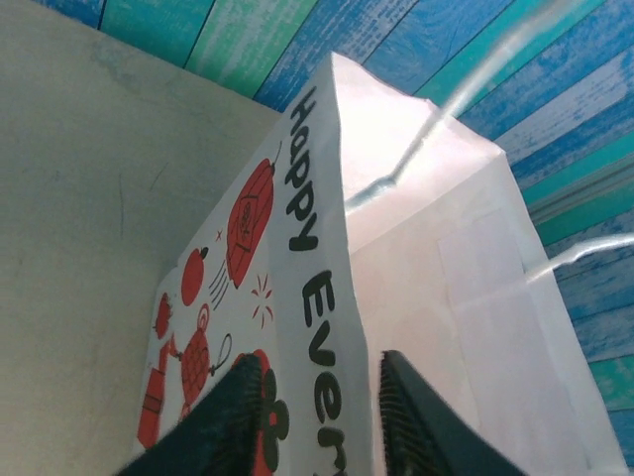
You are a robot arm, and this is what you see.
So how far away from us is the spot at pixel column 180, row 178 in this picture?
Answer:
15.4 inches
Need depth of the spot at pixel column 256, row 231 from the camera.
Answer:
6.7 inches
Let me know the depth of the spot at pixel column 463, row 73.
Answer:
20.7 inches
what is distance of the spot at pixel column 479, row 115 to the camera
Answer:
23.4 inches
Which of the spot at pixel column 509, row 21 or the spot at pixel column 546, row 244 is the shorter distance from the camera?
Answer:
the spot at pixel column 509, row 21
In this picture, how far from the camera is the spot at pixel column 445, row 22?
Answer:
18.0 inches
